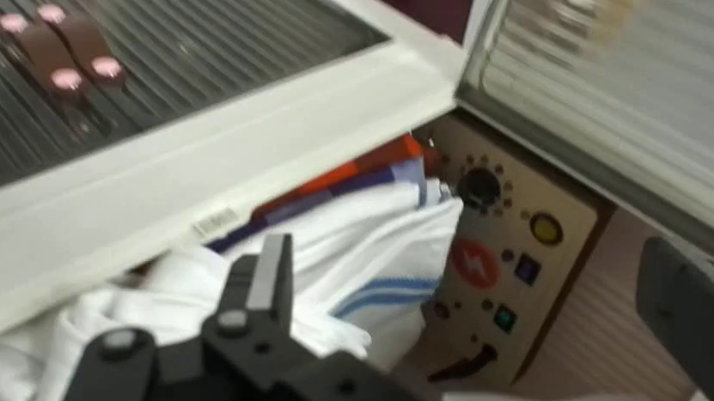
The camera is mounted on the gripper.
Input: What's the distance from my viewpoint to point (16, 209), in centimetres? Format: JSON
Output: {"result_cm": 26.6}
Input: Report the depth value at the towels @ (370, 237). Measure in centimetres. Format: JSON
Output: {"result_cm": 36.9}
Input: Does point (63, 251) fall at a range of less than 10 cm from the camera? Format: JSON
Output: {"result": false}
Input: Could you estimate how far point (583, 374) is from the camera, in centimetres? Format: JSON
Output: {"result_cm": 47.2}
Input: please estimate depth for point (488, 342)
Measure in centimetres. Format: JSON
Output: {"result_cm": 49.0}
